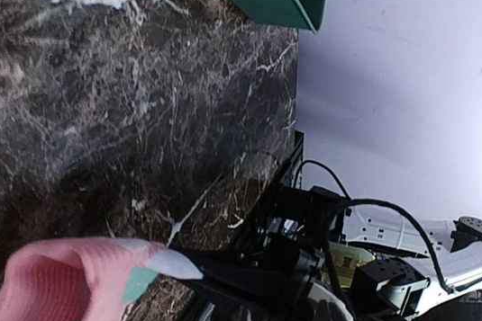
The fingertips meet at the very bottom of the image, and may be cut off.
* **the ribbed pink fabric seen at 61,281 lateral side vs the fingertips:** Left.
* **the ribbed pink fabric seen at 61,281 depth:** 0.132 m.
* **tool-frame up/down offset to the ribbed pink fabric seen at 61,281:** Down by 0.035 m.
